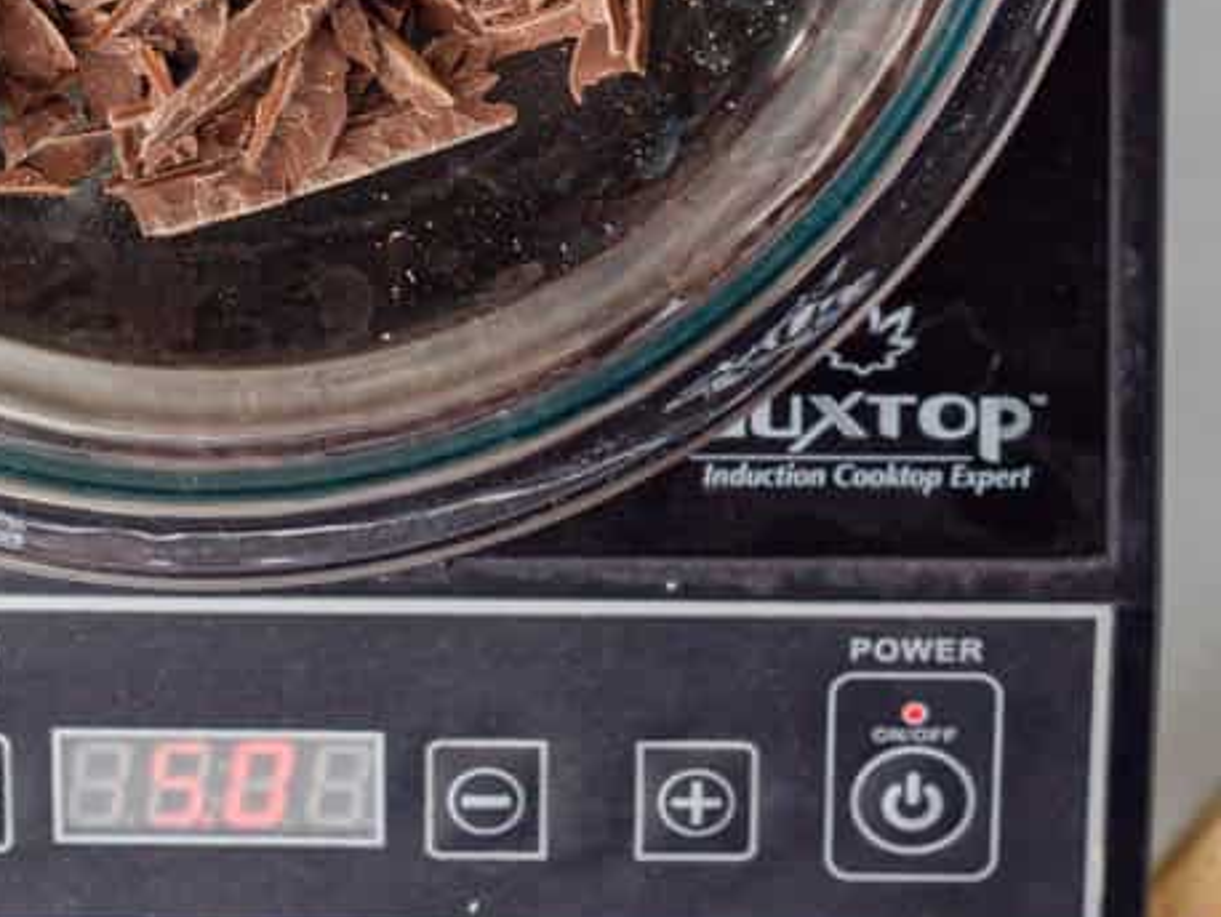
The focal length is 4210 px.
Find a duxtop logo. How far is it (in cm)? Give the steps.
Location: (881, 425)
Opposite edges: (705, 443), (1038, 419)
Apparent span = sqrt((1038 - 705)^2 + (443 - 419)^2) = 334 px
True span: about 5.0 cm
Depth = focal length * true span / apparent span = 4210 * 5.0 / 334 = 63.0 cm
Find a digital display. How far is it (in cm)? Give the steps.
Location: (217, 785)
Opposite edges: (54, 785), (382, 785)
Apparent span = 382 - 54 = 328 px
True span: about 5.0 cm
Depth = focal length * true span / apparent span = 4210 * 5.0 / 328 = 64.2 cm
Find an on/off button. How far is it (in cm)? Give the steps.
Location: (913, 777)
Opposite edges: (910, 881), (921, 670)
Apparent span = sqrt((921 - 910)^2 + (881 - 670)^2) = 211 px
True span: about 3.2 cm
Depth = focal length * true span / apparent span = 4210 * 3.2 / 211 = 63.8 cm
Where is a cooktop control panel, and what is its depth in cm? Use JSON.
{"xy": [209, 782], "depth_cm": 64.7}
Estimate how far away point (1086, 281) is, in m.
0.632
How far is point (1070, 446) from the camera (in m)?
0.635
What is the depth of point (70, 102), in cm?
58.5
